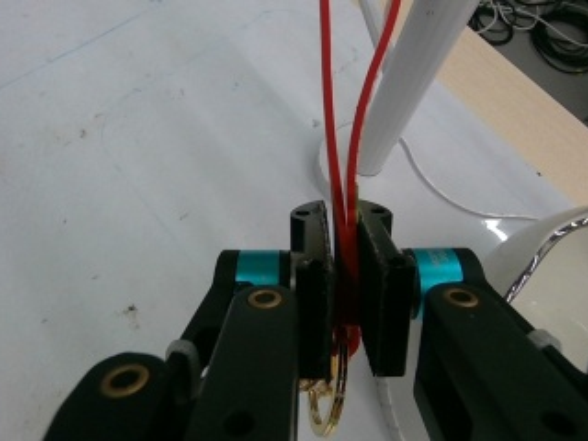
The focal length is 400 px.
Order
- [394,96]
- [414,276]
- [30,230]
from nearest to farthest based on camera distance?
[414,276], [394,96], [30,230]

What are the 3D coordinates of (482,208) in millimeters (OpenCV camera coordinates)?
(112, -7, 237)

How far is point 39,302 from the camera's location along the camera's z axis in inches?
8.14

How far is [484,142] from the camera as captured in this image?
0.843 ft

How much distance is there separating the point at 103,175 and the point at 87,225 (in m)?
0.03

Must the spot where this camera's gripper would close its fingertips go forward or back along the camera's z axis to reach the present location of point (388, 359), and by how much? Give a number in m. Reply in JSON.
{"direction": "back", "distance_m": 0.030}

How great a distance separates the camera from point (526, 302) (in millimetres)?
194

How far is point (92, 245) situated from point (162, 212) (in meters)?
0.04

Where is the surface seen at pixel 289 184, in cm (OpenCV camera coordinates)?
(-0.3, -2.1, 23.9)

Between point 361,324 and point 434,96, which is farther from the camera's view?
point 434,96

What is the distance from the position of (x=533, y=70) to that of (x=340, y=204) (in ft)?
4.19

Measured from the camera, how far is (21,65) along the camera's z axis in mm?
257

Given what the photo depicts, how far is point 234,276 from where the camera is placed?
0.279ft

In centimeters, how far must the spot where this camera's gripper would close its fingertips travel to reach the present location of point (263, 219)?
12.1

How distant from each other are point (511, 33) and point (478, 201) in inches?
46.36

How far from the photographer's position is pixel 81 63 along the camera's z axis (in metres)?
0.26

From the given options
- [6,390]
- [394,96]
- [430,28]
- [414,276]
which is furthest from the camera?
[6,390]

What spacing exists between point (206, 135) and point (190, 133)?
10 millimetres

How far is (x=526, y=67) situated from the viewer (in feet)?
3.67

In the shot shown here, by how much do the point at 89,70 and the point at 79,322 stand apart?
161 mm

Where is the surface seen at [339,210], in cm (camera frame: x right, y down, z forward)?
(1.2, -0.3, 10.5)

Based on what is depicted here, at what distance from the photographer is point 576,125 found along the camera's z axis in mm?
281

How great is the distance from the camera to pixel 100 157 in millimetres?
238

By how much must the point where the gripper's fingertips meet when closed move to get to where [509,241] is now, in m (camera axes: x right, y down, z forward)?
(0.080, 0.002, 0.051)

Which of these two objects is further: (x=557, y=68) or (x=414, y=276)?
(x=557, y=68)

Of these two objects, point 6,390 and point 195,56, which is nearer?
point 6,390

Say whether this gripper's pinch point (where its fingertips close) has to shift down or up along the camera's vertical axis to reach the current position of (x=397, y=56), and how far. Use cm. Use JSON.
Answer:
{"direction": "up", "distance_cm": 7.0}
